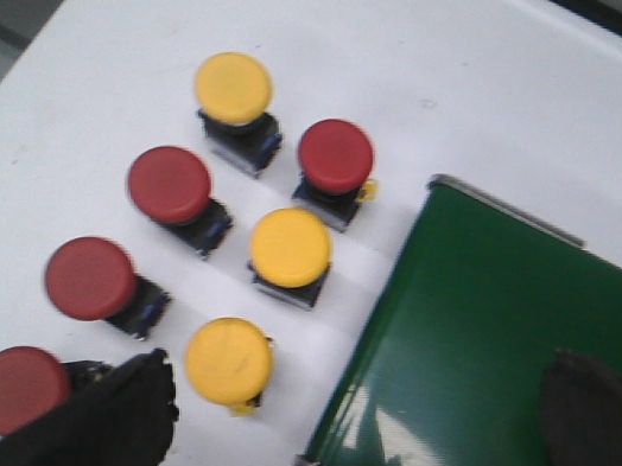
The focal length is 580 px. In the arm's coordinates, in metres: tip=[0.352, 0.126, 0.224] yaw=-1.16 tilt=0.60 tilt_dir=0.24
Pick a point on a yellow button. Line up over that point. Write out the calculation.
Yellow button: at (234, 88)
Going straight down, the gripper lands at: (303, 406)
Offset right in the picture ~ -0.044 m
Offset up in the picture ~ 0.153 m
Picture right, in the arm's axes = (cos(yaw), sin(yaw)) = (cos(-1.16), sin(-1.16)) = (0.399, -0.917)
Picture up, in the arm's axes = (-sin(yaw), cos(yaw)) = (0.917, 0.399)
Move = offset right * picture right + offset up * picture up = -0.044 * (0.399, -0.917) + 0.153 * (0.917, 0.399) = (0.123, 0.101) m
Goal = tip + move = (0.352, 0.126) + (0.123, 0.101) = (0.475, 0.227) m
Distance to move = sqrt(0.123**2 + 0.101**2) = 0.159 m
Lined up before the move (within 0.02 m)? 0.159 >= 0.02, so no
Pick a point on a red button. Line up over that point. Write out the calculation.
Red button: at (89, 272)
Going straight down, the gripper lands at: (303, 406)
Offset right in the picture ~ -0.100 m
Offset up in the picture ~ 0.057 m
Picture right, in the arm's axes = (cos(yaw), sin(yaw)) = (cos(-1.16), sin(-1.16)) = (0.399, -0.917)
Picture up, in the arm's axes = (-sin(yaw), cos(yaw)) = (0.917, 0.399)
Move = offset right * picture right + offset up * picture up = -0.100 * (0.399, -0.917) + 0.057 * (0.917, 0.399) = (0.012, 0.114) m
Goal = tip + move = (0.352, 0.126) + (0.012, 0.114) = (0.364, 0.240) m
Distance to move = sqrt(0.012**2 + 0.114**2) = 0.115 m
Lined up before the move (within 0.02 m)? 0.115 >= 0.02, so no
